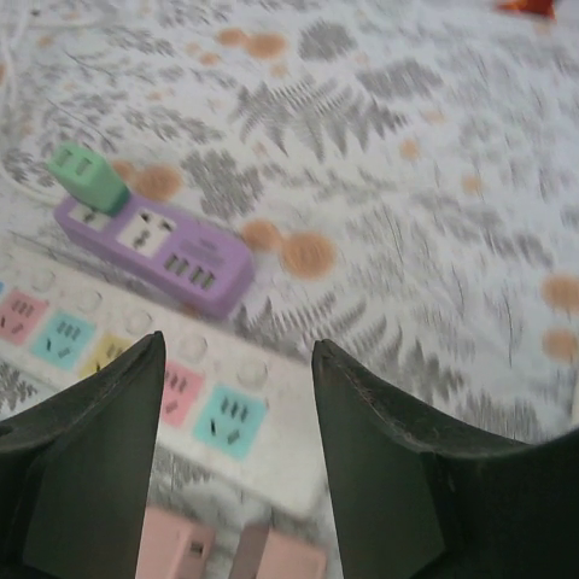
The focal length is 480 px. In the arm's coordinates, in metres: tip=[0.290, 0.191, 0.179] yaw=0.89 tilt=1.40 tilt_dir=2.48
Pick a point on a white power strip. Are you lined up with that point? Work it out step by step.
White power strip: pixel (239, 407)
Where the gripper would land if lowered vertically: (271, 444)
Offset right in the image ≈ -0.018 m
Offset up in the image ≈ 0.022 m
Image right, in the arm's axes = (cos(yaw), sin(yaw)) = (cos(0.89), sin(0.89)) = (0.629, 0.777)
Image up, in the arm's axes = (-sin(yaw), cos(yaw)) = (-0.777, 0.629)
Move = offset right × image right + offset up × image up = -0.018 × (0.629, 0.777) + 0.022 × (-0.777, 0.629) = (-0.028, 0.000) m
New position = tip + move = (0.290, 0.191) + (-0.028, 0.000) = (0.262, 0.191) m
Distance to move = √((-0.028)² + 0.000²) = 0.028 m
Lined up (within 0.02 m)? 0.028 ≥ 0.02, so no
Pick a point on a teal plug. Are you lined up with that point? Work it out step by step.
Teal plug: pixel (81, 169)
Where the gripper would land if lowered vertically: (271, 444)
Offset right in the image ≈ -0.119 m
Offset up in the image ≈ 0.172 m
Image right, in the arm's axes = (cos(yaw), sin(yaw)) = (cos(0.89), sin(0.89)) = (0.629, 0.777)
Image up, in the arm's axes = (-sin(yaw), cos(yaw)) = (-0.777, 0.629)
Move = offset right × image right + offset up × image up = -0.119 × (0.629, 0.777) + 0.172 × (-0.777, 0.629) = (-0.208, 0.016) m
New position = tip + move = (0.290, 0.191) + (-0.208, 0.016) = (0.082, 0.207) m
Distance to move = √((-0.208)² + 0.016²) = 0.209 m
Lined up (within 0.02 m)? 0.209 ≥ 0.02, so no
